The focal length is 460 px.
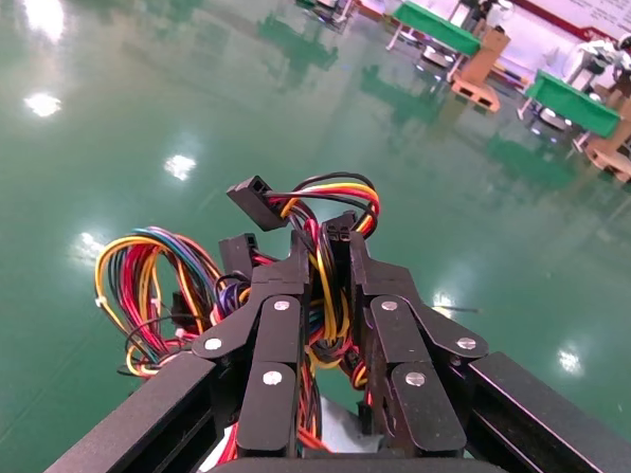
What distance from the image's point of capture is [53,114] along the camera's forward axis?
198.1 cm

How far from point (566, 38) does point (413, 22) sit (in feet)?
9.66

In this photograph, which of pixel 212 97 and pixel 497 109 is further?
pixel 497 109

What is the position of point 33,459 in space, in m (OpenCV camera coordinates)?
(-0.639, 0.506, 1.008)

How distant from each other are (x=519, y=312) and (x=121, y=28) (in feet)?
9.88

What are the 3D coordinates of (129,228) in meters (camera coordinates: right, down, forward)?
(-0.677, -0.031, 1.652)

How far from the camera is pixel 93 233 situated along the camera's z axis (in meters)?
1.56

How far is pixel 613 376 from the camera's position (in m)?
2.15

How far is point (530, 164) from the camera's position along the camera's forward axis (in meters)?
4.44

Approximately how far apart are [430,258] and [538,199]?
1792 millimetres

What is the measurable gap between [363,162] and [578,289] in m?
1.46

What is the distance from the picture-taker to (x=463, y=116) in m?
4.80

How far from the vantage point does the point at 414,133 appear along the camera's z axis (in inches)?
147.93

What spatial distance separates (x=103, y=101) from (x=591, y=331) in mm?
2711

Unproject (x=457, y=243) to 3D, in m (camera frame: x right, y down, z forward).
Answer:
(0.785, 0.041, 2.588)

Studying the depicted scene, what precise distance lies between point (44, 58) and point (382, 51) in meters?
4.23

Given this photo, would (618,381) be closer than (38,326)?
No

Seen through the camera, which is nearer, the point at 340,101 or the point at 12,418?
the point at 12,418

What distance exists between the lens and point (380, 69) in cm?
499.1

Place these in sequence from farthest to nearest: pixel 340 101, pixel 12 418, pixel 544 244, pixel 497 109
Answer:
pixel 497 109 > pixel 340 101 > pixel 544 244 > pixel 12 418

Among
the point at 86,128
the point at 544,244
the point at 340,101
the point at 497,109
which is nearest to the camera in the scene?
the point at 86,128

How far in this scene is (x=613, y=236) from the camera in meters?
3.63

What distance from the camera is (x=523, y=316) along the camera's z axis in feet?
7.47
